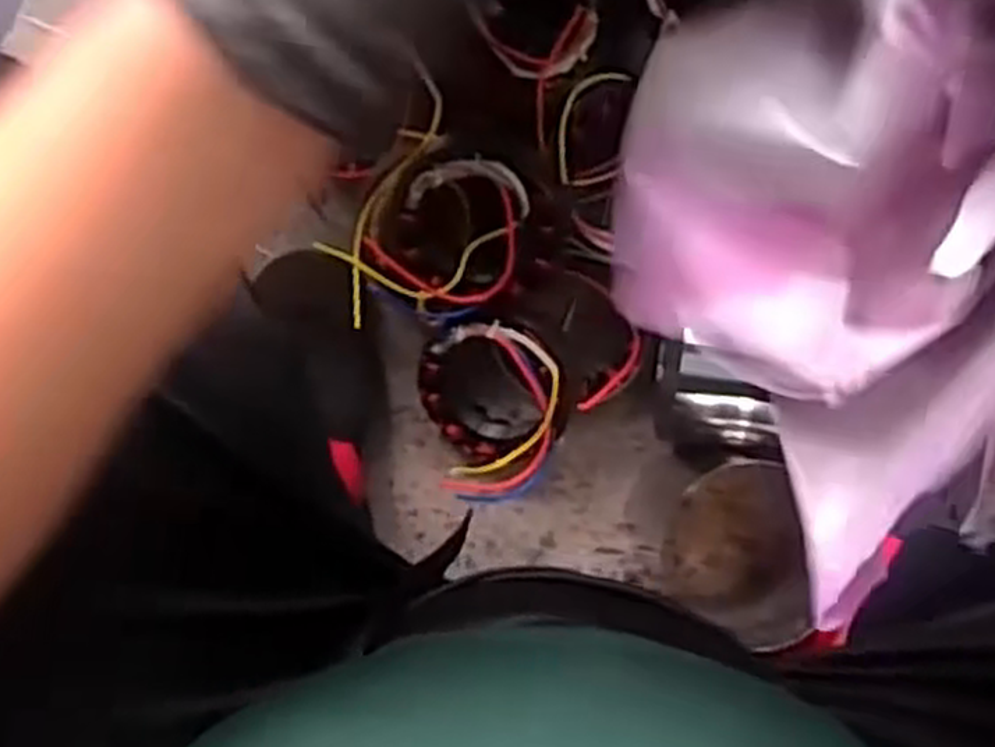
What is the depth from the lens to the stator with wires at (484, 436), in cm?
80.1
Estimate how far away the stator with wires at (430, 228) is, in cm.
72.8
